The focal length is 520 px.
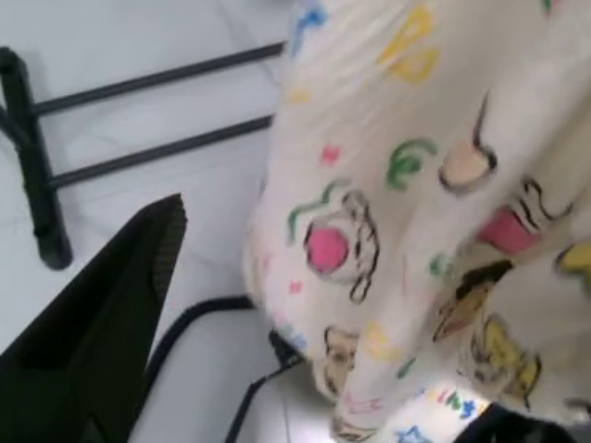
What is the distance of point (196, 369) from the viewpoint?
75.7 cm

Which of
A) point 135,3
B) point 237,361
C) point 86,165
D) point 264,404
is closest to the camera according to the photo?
point 264,404

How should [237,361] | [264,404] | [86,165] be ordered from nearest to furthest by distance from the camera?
[264,404] < [237,361] < [86,165]

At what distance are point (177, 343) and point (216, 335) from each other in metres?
0.057

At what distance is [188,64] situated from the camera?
0.942 meters

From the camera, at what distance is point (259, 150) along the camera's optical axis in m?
0.888

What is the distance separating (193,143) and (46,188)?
23.2cm

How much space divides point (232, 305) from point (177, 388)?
0.139 metres

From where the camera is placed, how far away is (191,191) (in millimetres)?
854

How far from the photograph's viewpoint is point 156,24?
0.968 meters

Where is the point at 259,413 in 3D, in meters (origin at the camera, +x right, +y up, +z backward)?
(-0.034, -0.188, -0.507)

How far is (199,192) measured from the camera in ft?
2.807

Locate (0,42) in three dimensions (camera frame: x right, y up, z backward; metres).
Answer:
(-0.512, 0.313, -0.939)

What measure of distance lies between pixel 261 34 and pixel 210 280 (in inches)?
18.81

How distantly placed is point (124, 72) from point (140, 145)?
0.149m

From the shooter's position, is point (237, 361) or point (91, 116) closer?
point (237, 361)

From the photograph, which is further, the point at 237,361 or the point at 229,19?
the point at 229,19

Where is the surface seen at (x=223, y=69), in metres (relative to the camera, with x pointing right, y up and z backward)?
(-0.128, 0.273, -0.941)

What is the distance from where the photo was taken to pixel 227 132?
89.5cm

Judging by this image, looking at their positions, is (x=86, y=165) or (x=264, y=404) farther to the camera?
(x=86, y=165)

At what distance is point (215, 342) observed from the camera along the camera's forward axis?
30.38 inches

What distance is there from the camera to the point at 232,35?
0.970 metres

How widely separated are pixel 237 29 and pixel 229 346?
58.1 cm
